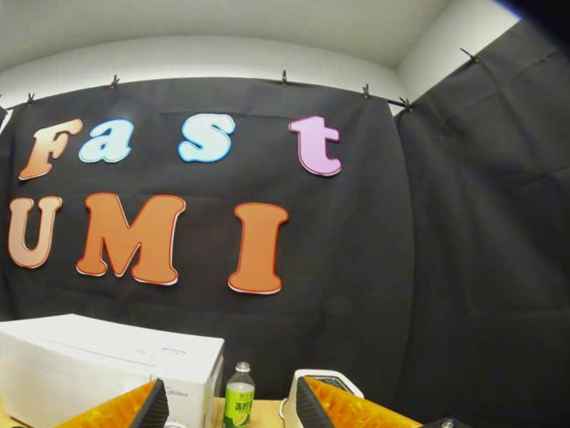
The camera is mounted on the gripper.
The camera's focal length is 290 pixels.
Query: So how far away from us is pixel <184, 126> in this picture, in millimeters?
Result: That's 900 mm.
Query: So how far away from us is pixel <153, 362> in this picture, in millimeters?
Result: That's 298 mm.
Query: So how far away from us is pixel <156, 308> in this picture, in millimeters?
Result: That's 673 mm.
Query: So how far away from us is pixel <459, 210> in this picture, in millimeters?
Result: That's 777 mm.
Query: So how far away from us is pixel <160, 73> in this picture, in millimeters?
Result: That's 1304 mm.
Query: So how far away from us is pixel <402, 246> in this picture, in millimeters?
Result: That's 856 mm.
